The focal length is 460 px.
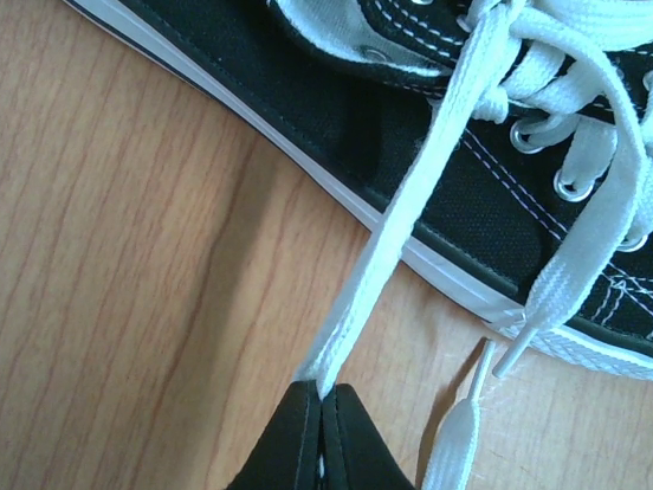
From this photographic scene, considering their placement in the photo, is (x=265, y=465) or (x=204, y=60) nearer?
(x=265, y=465)

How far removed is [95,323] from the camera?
0.117m

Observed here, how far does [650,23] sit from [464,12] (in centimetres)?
3.9

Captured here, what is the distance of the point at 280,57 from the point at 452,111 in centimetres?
3.7

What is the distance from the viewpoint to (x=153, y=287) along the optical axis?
0.120 metres

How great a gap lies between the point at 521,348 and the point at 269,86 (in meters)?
0.086

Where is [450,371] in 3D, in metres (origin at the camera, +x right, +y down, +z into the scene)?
(0.036, 0.036, 0.134)

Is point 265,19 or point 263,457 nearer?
point 263,457

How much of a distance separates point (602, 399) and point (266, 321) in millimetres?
106

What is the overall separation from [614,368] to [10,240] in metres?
0.160

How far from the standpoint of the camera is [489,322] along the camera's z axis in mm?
126

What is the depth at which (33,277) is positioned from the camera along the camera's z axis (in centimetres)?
11.5

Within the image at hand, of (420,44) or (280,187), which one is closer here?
(420,44)

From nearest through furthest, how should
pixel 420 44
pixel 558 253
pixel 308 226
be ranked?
1. pixel 420 44
2. pixel 558 253
3. pixel 308 226

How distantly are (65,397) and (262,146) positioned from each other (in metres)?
0.082

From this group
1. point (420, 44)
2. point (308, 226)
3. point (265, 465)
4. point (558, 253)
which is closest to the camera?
point (265, 465)

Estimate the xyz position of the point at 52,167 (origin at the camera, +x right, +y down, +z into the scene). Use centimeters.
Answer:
(-7.0, -2.0, 11.6)

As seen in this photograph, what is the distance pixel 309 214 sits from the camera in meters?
0.128

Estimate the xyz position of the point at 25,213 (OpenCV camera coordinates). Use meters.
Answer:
(-0.076, -0.008, 0.115)

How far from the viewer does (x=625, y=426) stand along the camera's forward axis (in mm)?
144

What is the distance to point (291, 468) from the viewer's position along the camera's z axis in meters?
0.062

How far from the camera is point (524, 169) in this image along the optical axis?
0.110m

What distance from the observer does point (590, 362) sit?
0.123m
